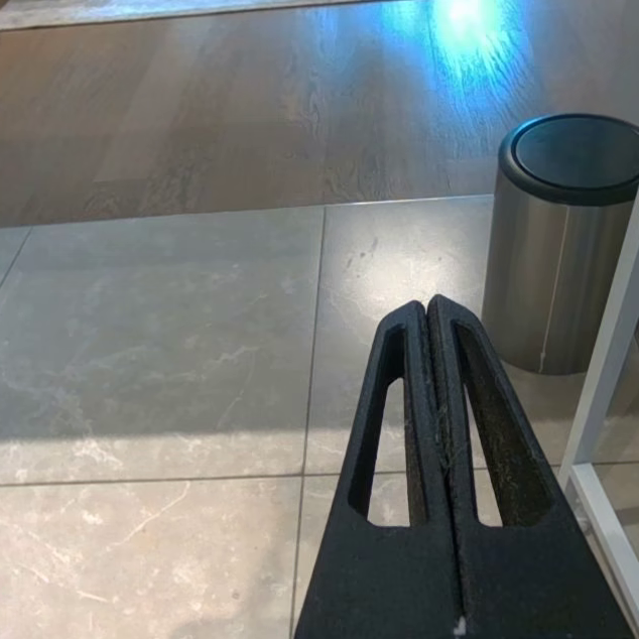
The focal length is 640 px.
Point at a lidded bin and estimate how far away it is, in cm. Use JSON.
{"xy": [564, 233], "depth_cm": 77.6}
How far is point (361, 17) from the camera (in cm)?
176.5
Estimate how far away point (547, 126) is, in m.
0.832
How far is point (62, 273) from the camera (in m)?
1.164
